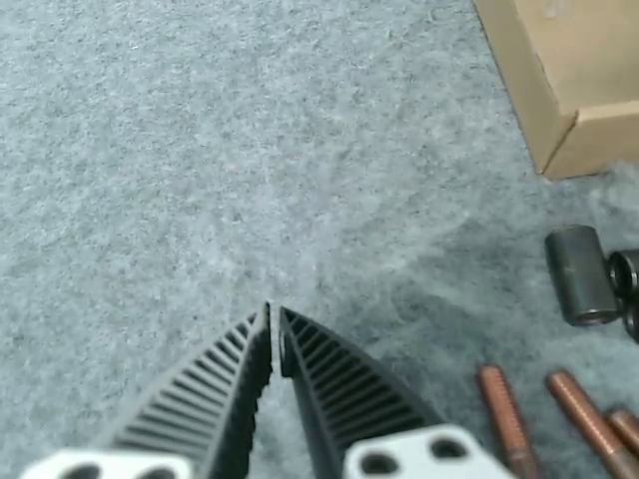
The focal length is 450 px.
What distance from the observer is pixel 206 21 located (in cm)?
24.7

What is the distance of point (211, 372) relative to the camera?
0.327 ft

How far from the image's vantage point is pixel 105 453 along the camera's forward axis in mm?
74

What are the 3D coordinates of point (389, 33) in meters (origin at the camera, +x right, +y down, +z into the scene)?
(0.035, -0.106, 0.226)

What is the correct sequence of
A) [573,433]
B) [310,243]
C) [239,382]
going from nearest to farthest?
[239,382], [573,433], [310,243]

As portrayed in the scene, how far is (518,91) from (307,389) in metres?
0.157

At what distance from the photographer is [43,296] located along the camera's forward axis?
191mm

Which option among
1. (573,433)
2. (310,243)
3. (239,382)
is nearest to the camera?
(239,382)

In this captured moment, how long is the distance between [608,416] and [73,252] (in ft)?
0.701

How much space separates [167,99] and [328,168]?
9.4 centimetres

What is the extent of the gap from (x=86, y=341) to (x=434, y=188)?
0.506 feet

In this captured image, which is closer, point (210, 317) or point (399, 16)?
point (210, 317)

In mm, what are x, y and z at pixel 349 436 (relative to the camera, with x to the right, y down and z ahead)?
(6, 35, 83)

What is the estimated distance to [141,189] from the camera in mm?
209

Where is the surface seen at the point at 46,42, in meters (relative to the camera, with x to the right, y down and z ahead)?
(-0.157, -0.116, 0.258)

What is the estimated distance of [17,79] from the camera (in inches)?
10.00

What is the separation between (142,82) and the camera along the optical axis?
234 mm

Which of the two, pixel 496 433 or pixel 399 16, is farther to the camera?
pixel 399 16

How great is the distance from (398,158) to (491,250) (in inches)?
2.21

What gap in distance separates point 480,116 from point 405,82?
1.51 inches

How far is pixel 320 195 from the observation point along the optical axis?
19.5 cm

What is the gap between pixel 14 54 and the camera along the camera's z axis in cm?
26.5
